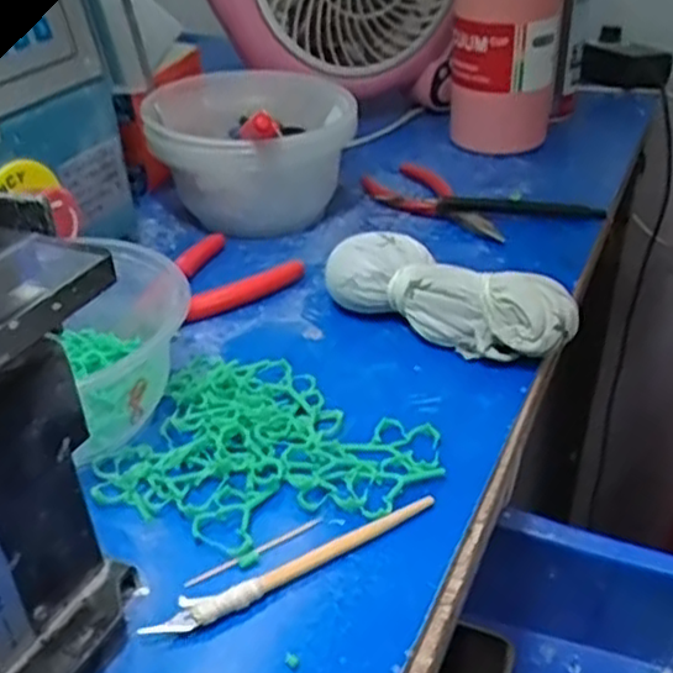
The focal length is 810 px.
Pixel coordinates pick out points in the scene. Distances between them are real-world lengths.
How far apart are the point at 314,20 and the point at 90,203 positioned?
0.26 metres

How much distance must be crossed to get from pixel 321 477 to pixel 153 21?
459 millimetres

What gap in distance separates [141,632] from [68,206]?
0.24 m

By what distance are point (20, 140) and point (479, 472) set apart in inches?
11.08

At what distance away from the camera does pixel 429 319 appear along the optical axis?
0.42 m

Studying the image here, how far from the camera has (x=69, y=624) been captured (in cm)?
27.4

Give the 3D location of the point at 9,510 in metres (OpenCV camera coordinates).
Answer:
(-0.097, 0.052, 0.241)

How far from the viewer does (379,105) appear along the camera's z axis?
71.1 cm

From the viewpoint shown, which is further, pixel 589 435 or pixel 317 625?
pixel 589 435

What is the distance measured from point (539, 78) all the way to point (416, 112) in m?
0.13

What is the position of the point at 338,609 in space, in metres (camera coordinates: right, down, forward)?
(0.001, 0.099, 0.289)

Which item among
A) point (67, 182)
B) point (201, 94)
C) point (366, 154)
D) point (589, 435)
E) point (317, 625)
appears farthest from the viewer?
point (589, 435)

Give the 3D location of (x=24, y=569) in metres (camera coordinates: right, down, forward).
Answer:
(-0.099, 0.074, 0.255)

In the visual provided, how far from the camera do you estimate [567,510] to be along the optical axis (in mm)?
1019

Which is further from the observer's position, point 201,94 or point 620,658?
point 201,94

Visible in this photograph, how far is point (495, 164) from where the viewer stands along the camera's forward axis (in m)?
0.62

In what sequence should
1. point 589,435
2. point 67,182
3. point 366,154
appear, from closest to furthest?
point 67,182, point 366,154, point 589,435

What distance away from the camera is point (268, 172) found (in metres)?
0.50

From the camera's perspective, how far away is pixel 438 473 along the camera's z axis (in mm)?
339

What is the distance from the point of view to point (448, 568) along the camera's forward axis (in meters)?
0.30

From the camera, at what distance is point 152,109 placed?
0.50 meters

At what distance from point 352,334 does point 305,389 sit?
0.06 metres

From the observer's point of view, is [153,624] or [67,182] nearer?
[153,624]
